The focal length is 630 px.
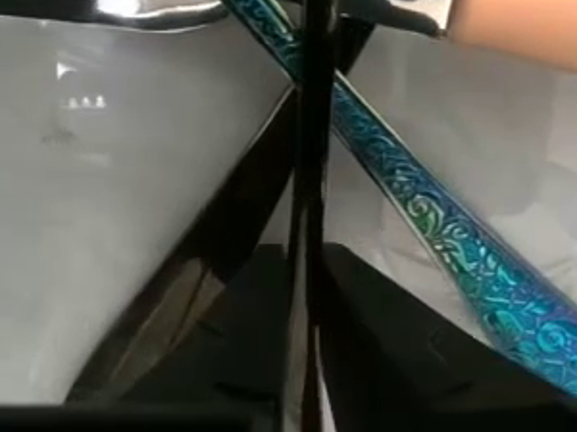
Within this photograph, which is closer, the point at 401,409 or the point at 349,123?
the point at 401,409

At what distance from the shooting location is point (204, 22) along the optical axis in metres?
0.096

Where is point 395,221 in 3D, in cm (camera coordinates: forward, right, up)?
(11.4, 1.9, -0.1)

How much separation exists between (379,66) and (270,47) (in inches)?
0.72

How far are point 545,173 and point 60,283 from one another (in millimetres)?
86

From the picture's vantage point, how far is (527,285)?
0.115m

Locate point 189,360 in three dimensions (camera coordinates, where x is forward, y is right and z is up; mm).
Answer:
(67, -11, -15)

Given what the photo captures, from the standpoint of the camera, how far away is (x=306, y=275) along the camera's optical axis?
4.30 inches

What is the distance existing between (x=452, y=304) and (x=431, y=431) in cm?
6.1

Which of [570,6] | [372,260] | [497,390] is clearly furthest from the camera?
[372,260]

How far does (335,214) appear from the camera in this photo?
0.113 meters

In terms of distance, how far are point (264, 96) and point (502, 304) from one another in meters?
0.056

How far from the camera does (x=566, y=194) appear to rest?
0.370ft

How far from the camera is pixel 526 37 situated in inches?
3.79

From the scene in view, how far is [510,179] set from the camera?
0.364 ft

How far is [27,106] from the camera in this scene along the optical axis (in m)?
0.095

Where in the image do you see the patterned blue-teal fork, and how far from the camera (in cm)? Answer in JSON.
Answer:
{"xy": [451, 244], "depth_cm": 11.2}
